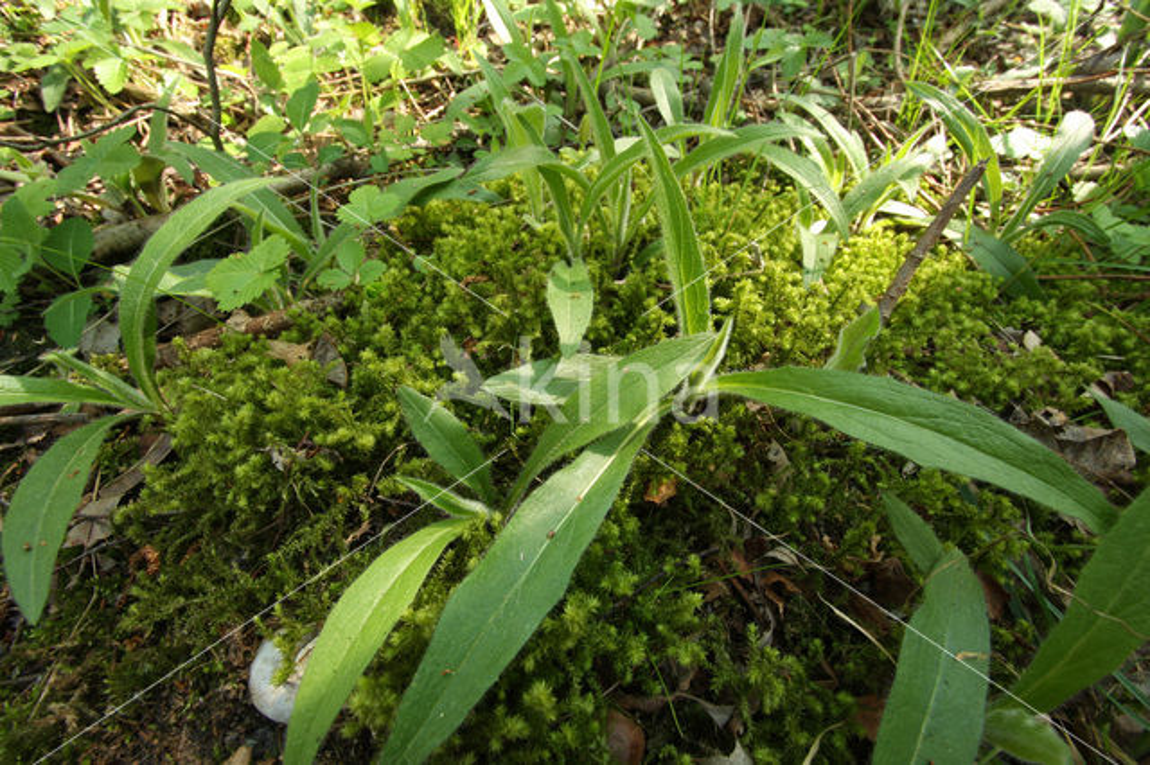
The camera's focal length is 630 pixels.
**Question:** From where the camera stands, is the dead twig at (928,241) or the green leaf at (929,431) closer?
**Answer:** green leaf

**Question:** Does pixel (97,589) lie farther from the camera than the white snail shell? Yes or no?
**Answer:** yes

**Question:** Out of pixel (500,571) and pixel (117,471), which is closer in?
**Answer:** pixel (500,571)

**Question:** Could you estimate how far pixel (455,356) is from the camera? Measure in centimetres. Number only.
**Answer:** 31.1

